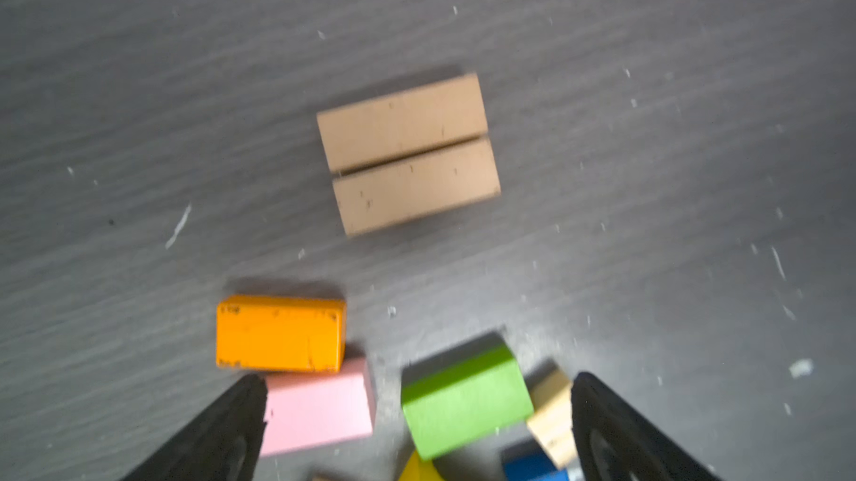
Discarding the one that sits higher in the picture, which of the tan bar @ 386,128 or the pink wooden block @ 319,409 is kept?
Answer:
the pink wooden block
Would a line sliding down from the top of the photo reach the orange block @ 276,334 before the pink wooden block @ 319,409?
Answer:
yes
